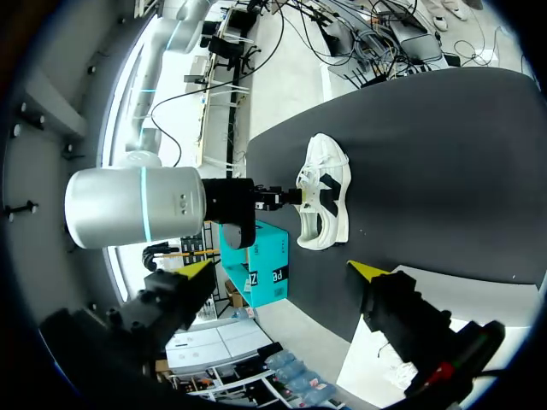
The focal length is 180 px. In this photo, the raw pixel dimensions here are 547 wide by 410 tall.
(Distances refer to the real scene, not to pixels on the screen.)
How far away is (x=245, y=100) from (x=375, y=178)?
10.468 feet

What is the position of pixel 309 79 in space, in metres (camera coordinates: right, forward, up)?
(0.331, 1.523, 1.252)

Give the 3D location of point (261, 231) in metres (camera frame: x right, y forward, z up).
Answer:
(-0.061, 0.655, -0.111)

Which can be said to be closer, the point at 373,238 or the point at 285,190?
the point at 373,238

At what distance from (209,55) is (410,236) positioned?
431.5cm

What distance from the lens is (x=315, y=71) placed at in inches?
56.75

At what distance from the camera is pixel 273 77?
210.1 cm

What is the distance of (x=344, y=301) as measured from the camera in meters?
0.421

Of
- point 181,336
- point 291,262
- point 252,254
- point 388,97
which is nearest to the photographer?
point 388,97

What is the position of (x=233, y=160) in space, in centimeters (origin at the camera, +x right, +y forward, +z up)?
(-85.3, 337.7, 79.3)

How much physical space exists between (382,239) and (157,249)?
9.246 ft

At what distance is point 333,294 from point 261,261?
0.858ft

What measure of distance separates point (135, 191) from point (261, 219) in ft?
2.238

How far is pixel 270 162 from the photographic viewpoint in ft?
2.395

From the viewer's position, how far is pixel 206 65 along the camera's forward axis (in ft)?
9.018

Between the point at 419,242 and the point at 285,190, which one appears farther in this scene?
the point at 285,190

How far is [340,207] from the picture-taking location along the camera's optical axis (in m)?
0.415

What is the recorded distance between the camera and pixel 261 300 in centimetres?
59.6

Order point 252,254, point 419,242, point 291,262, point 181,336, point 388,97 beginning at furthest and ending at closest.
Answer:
point 181,336 > point 291,262 > point 252,254 > point 388,97 > point 419,242

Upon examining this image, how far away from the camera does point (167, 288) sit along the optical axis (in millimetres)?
61

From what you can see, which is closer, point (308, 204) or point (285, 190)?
point (308, 204)

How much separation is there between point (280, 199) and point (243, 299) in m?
3.440

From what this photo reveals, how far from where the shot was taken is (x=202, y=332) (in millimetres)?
2444
